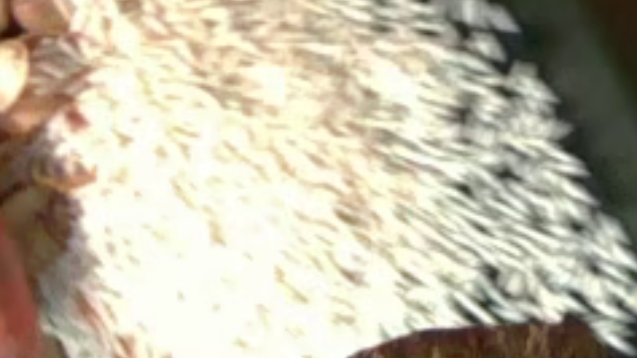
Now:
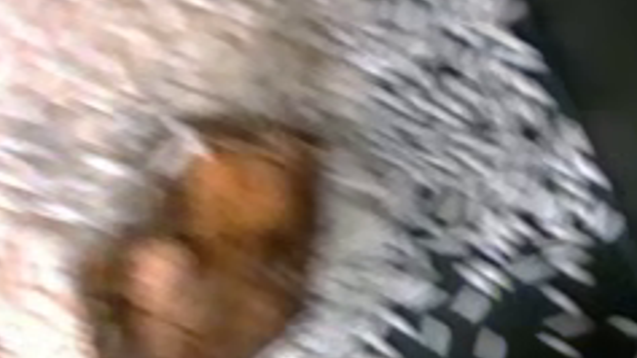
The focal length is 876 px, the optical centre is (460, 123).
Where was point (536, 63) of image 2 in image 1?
[579, 170]
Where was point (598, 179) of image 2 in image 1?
[634, 265]
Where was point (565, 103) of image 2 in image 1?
[604, 202]
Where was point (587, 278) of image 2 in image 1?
[629, 349]
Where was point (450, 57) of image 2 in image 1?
[512, 166]
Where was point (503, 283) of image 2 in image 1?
hidden
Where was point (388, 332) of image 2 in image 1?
out of view
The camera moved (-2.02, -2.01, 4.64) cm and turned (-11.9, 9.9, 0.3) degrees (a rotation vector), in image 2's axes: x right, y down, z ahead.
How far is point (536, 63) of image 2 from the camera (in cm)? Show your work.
In image 1: (579, 170)
Lens distortion: small
Corrected for the turn = (579, 170) rotated by (11.9, -9.9, -0.3) degrees = (427, -13)
Disparity in x = 427 - 536 = -109 px
Pixels from centre = 427 - 460 = -33 px
Depth = (focal length * move right - pixels from centre * move ahead) / disparity = (876 * (-2.02) - (-33) * 4.64) / (-109) = (-1769.52 - (-153.12)) / (-109) = -1616.4 / (-109) = 14.8 cm
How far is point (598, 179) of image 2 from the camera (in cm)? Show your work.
In image 1: (634, 265)
Lens distortion: small
Corrected for the turn = (634, 265) rotated by (11.9, -9.9, -0.3) degrees = (479, 80)
Disparity in x = 479 - 598 = -119 px
Pixels from centre = 479 - 460 = 19 px
Depth = (focal length * move right - pixels from centre * move ahead) / disparity = (876 * (-2.02) - 19 * 4.64) / (-119) = (-1769.52 - 88.16) / (-119) = -1857.68 / (-119) = 15.6 cm
